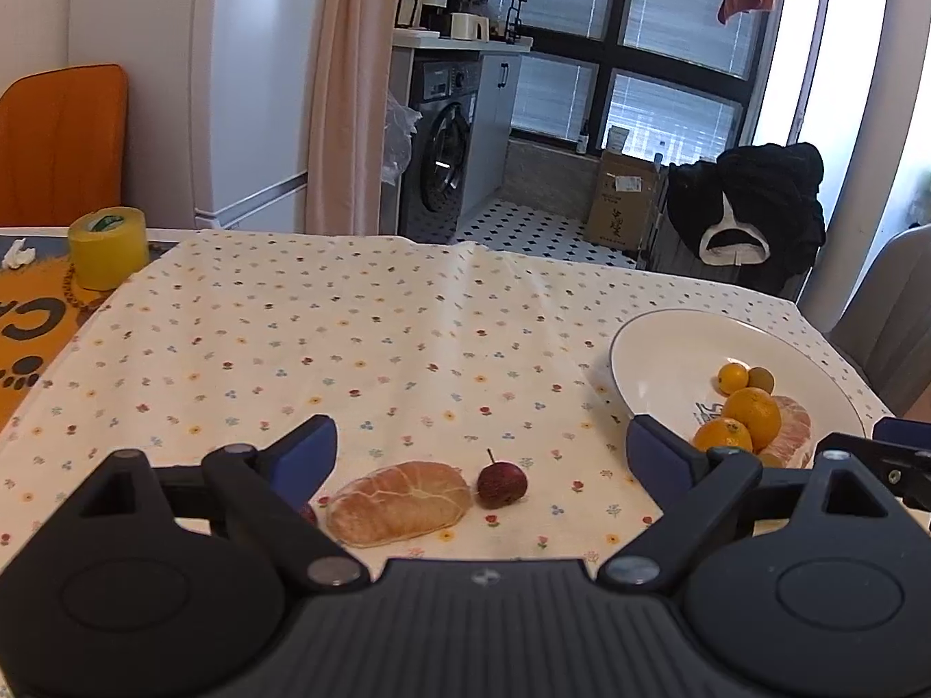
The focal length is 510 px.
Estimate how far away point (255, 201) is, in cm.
98.3
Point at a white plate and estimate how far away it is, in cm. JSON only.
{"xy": [666, 355], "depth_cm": 37.4}
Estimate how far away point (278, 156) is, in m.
1.02
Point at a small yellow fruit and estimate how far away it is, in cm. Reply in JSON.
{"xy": [734, 373], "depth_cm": 35.5}
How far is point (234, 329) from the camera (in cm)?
34.4
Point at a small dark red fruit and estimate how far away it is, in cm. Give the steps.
Location: (502, 481)
Edge pixels: (477, 490), (525, 474)
Span in the image = √((525 - 477)² + (490 - 474)²) = 51 px
True span ≈ 2.6 cm
Distance from the camera = focal length · true span / span in the image = 510 · 2.6 / 51 = 26.0 cm
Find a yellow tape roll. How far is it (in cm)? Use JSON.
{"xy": [106, 240], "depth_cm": 34.9}
